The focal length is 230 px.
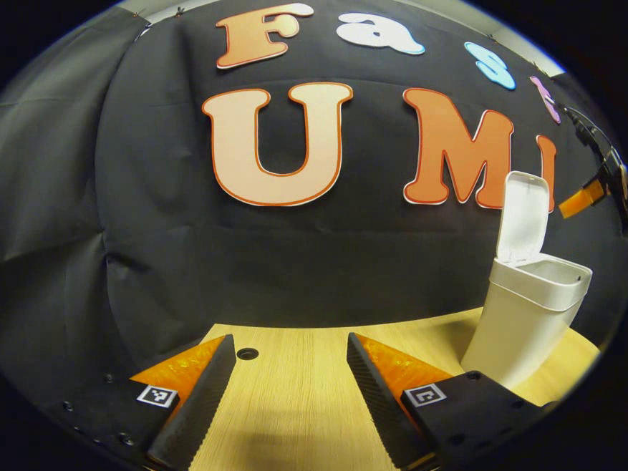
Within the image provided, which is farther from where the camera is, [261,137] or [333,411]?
[261,137]

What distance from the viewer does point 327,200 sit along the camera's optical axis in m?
0.467

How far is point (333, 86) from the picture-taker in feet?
1.268

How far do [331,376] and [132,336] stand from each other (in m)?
0.465

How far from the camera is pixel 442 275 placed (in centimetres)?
54.3

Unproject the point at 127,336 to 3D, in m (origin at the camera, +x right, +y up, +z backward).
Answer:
(-0.416, -0.263, -0.341)

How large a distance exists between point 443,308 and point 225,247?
64.9cm

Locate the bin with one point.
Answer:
(525, 320)

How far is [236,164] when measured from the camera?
1.414 feet

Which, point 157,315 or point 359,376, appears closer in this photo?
point 359,376

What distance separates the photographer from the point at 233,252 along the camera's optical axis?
0.501 meters

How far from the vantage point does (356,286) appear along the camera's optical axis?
1.764 feet

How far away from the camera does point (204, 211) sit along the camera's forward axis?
470mm

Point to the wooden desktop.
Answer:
(292, 421)

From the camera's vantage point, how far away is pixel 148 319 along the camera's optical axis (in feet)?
1.329

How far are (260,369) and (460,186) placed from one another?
66.7cm

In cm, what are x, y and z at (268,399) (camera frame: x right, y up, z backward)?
(-7.8, -35.2, -32.2)

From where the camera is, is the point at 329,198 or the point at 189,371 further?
the point at 329,198

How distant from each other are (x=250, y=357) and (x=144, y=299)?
11.62 inches
